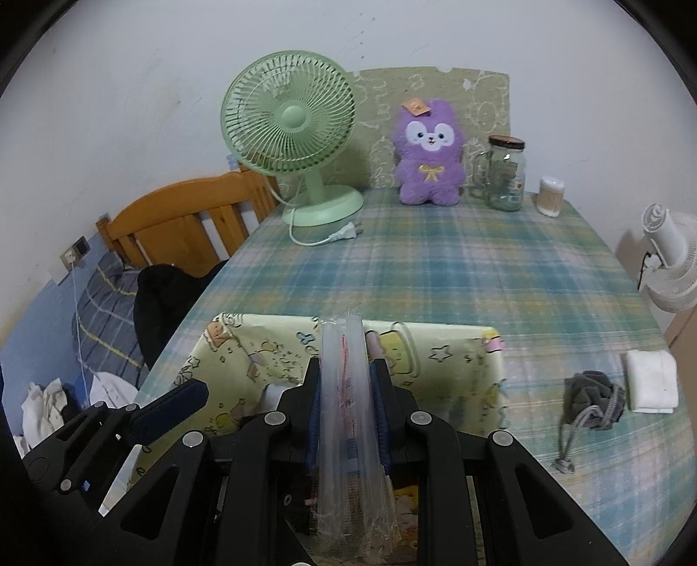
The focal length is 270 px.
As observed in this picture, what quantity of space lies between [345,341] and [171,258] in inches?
39.88

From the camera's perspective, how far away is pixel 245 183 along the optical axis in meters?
0.601

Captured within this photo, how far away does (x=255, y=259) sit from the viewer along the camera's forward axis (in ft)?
1.453

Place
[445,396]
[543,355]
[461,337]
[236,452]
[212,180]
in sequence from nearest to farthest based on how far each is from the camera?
[236,452]
[461,337]
[445,396]
[543,355]
[212,180]

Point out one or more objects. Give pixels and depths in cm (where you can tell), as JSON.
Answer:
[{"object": "tabletop", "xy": [436, 270], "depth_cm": 34.0}, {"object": "jar", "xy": [505, 174], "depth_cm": 39.5}, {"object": "clear plastic bag", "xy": [346, 392]}, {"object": "folded towel", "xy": [651, 388]}, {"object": "pouch", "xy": [588, 392]}, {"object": "fan", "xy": [296, 131], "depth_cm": 33.9}]

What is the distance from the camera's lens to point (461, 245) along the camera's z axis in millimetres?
373

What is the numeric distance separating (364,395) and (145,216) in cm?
102.6

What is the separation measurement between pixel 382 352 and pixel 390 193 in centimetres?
47.5

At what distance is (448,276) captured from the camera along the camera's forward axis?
1.076ft

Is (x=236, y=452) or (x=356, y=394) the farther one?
(x=356, y=394)

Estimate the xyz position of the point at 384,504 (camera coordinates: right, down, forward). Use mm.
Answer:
(13, 68, 69)

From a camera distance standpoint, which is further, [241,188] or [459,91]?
[241,188]

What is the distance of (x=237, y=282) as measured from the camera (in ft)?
1.307

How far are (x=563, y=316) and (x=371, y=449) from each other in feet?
0.975

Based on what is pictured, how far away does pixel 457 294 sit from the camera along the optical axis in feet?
0.989

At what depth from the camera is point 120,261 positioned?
34.79 inches

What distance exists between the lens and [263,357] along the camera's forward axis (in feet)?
0.677

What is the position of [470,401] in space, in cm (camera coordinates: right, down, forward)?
(7.9, 6.5, 15.0)
